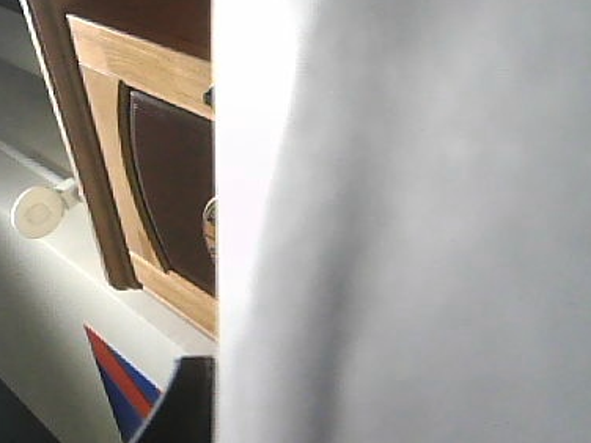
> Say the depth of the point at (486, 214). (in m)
0.057 m
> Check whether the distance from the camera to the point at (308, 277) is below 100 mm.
Yes
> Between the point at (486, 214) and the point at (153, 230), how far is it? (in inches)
34.4 in
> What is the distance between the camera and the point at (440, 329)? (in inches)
2.4 in
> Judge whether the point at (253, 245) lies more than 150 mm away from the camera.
No
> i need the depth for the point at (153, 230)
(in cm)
91.2 cm
